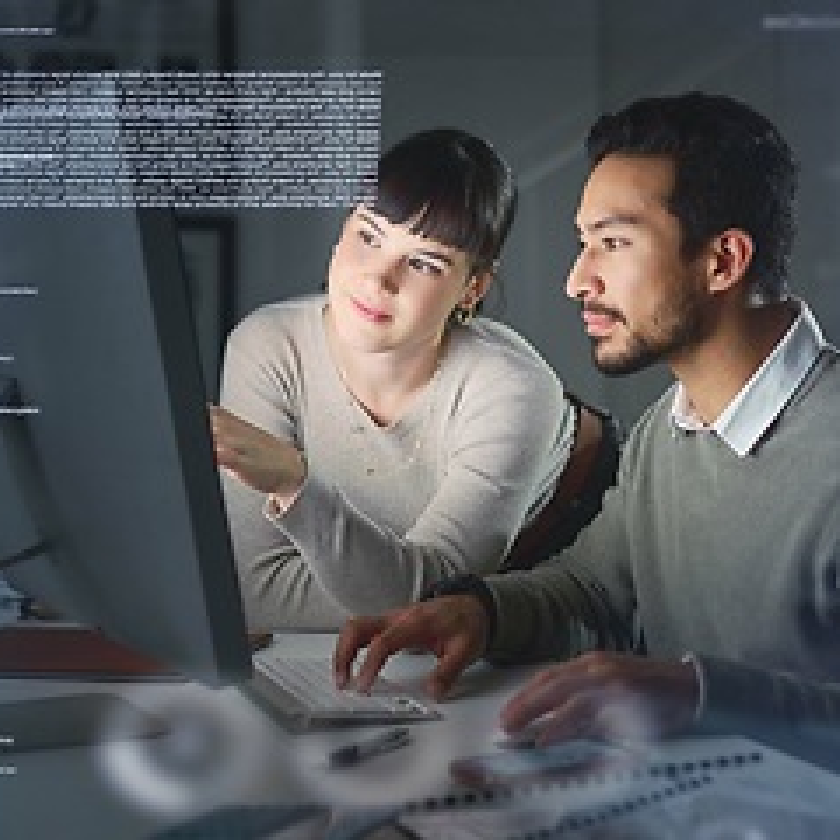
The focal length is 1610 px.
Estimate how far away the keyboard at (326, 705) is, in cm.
157.3
